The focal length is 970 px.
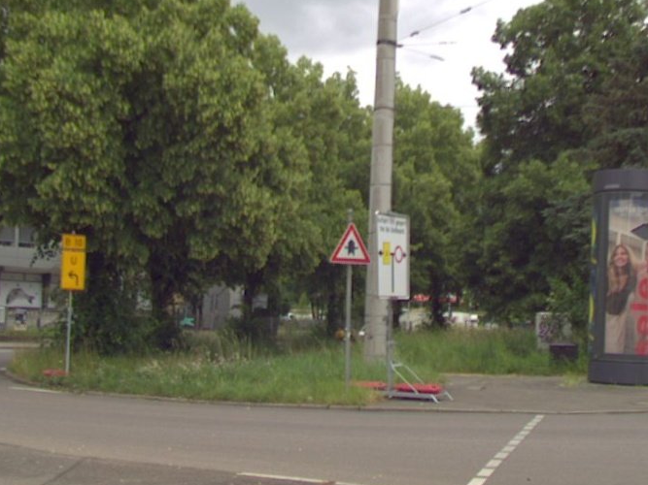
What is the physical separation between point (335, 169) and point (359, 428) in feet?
99.5

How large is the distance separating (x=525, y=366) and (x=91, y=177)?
14438 mm

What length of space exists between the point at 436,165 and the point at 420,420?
137 feet

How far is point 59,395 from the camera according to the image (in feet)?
68.7

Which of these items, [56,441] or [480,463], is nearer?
[480,463]

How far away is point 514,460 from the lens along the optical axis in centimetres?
1070

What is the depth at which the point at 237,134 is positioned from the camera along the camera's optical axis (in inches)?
912

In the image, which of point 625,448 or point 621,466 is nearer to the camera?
point 621,466

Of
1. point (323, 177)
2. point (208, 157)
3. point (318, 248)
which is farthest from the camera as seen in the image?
point (323, 177)

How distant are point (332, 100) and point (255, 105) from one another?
65.1ft

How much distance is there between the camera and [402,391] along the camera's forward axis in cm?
1823

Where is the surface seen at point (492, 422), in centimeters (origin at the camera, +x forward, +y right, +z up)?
(1585, 274, -286)

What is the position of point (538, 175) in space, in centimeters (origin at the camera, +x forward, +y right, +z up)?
(3741, 813, 246)

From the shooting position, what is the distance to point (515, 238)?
38772 millimetres

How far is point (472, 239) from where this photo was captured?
4074 cm

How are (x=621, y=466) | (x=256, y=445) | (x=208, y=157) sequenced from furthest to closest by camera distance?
(x=208, y=157) > (x=256, y=445) > (x=621, y=466)

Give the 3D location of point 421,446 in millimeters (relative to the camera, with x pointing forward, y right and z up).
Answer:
(12084, 1210, -2491)

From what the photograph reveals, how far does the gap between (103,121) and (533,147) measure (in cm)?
2223

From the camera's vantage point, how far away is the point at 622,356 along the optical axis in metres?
22.0

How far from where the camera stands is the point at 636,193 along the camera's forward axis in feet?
73.1

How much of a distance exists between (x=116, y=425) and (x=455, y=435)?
16.4ft

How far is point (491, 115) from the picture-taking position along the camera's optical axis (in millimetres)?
41364

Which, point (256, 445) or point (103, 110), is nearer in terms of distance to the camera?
point (256, 445)
